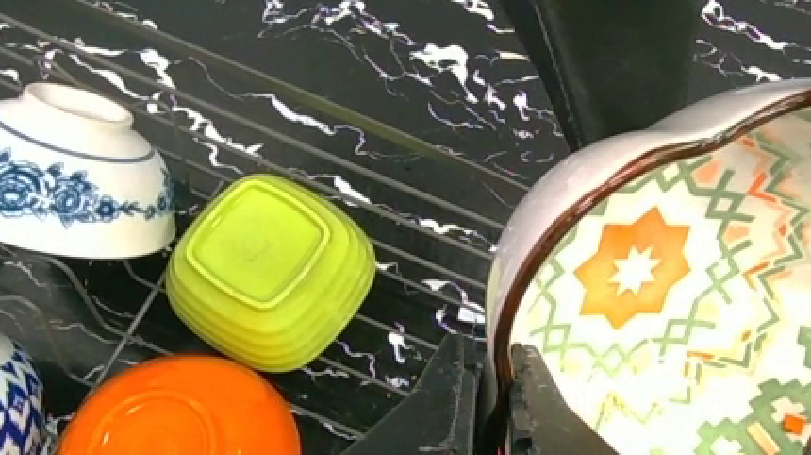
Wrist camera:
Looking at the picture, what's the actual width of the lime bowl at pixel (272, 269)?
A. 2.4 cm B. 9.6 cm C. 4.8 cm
B
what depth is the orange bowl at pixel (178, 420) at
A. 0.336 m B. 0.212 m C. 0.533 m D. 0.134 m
A
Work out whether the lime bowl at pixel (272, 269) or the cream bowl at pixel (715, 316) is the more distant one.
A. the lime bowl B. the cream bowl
A
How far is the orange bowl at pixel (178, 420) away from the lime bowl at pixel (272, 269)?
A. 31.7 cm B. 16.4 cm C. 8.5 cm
C
